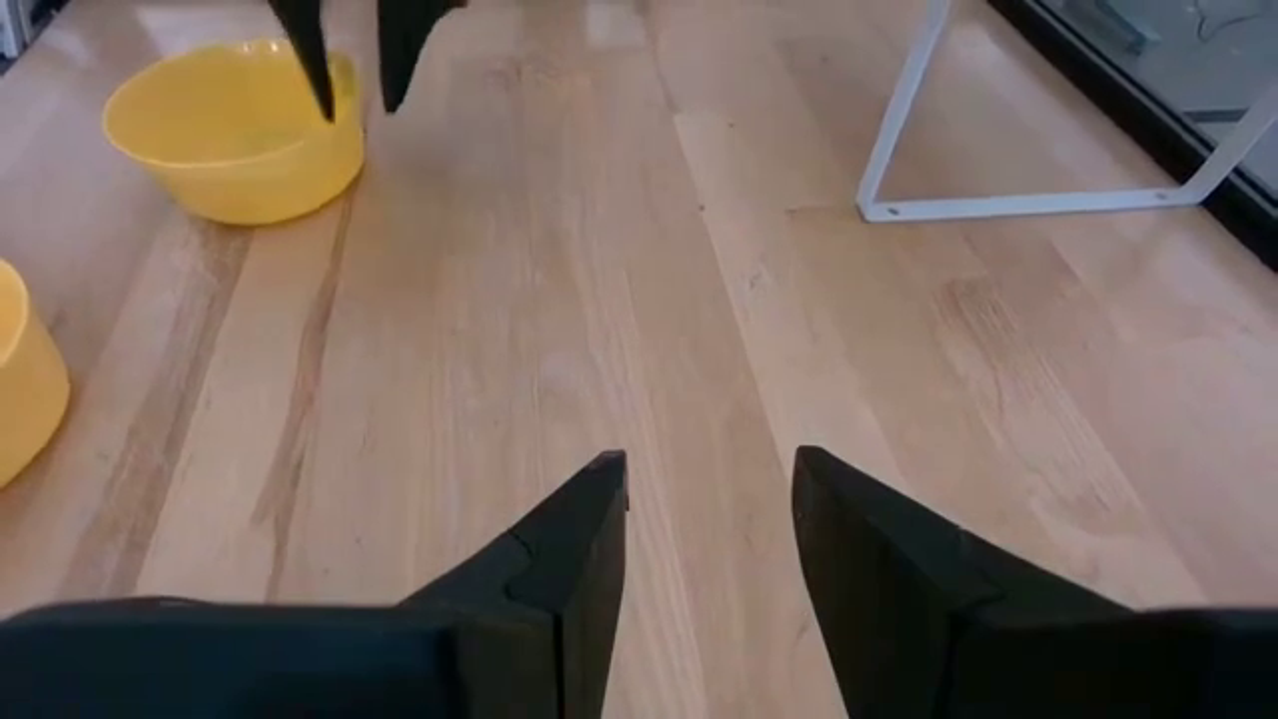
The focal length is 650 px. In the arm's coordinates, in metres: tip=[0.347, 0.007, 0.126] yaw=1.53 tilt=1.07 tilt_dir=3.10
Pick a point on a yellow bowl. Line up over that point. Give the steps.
Yellow bowl: pixel (214, 118)
Where the gripper would land: (672, 683)
Gap right in the image ≈ -0.255 m
Gap up in the image ≈ 0.283 m
Image right, in the arm's axes = (cos(yaw), sin(yaw)) = (cos(1.53), sin(1.53)) = (0.041, 0.999)
Image up, in the arm's axes = (-sin(yaw), cos(yaw)) = (-0.999, 0.041)
Move = gap right * image right + gap up * image up = -0.255 * (0.041, 0.999) + 0.283 * (-0.999, 0.041) = (-0.293, -0.243) m
Target = tip + move = (0.347, 0.007) + (-0.293, -0.243) = (0.054, -0.236) m
Distance to move = sqrt((-0.293)^2 + (-0.243)^2) = 0.381 m
Already lined up (within 0.02 m)? 0.381 >= 0.02, so no
